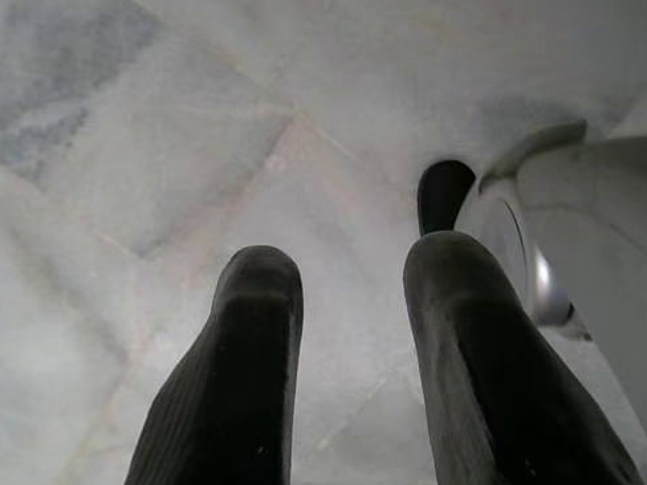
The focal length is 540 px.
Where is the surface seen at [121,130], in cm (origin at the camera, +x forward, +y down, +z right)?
(59.7, -12.7, -22.9)

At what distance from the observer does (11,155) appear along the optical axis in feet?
2.008

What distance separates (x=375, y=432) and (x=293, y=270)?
22.69 inches

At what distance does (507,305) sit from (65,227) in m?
0.639

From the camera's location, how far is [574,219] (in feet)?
0.597

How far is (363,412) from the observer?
0.623m

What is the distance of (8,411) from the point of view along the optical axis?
664mm

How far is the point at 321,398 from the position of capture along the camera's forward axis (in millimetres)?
626

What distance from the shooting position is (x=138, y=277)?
0.623 meters

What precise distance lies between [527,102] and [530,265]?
14.82 inches

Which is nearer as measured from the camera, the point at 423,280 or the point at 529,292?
the point at 423,280

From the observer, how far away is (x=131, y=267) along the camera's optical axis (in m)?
0.622

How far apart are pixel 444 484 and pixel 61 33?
65.4 centimetres

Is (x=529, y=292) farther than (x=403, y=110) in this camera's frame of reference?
No

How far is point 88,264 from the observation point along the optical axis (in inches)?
24.64

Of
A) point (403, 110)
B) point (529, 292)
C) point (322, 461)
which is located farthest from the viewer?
point (322, 461)

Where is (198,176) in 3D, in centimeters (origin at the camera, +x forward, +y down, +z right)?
(59.9, -7.4, -14.2)

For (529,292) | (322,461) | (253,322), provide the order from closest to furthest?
(253,322) < (529,292) < (322,461)

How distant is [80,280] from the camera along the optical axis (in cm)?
63.0

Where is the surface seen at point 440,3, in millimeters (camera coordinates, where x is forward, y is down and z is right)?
(552, -248, 121)

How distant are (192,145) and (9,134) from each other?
0.218 metres

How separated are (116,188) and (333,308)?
0.286 metres

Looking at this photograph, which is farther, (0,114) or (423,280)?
(0,114)
